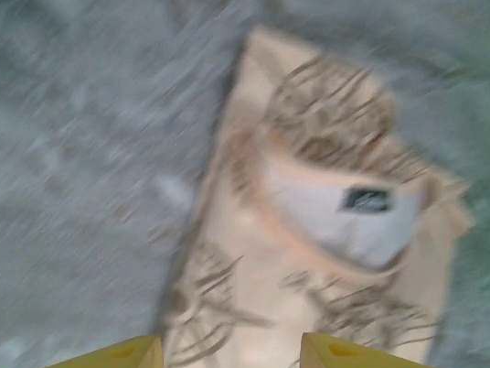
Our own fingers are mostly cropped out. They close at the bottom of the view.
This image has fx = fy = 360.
<question>Distance of the t-shirt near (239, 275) from the lens? Reply in plain English.</question>
<answer>Measured from the camera, the t-shirt is 22.6 cm away.</answer>
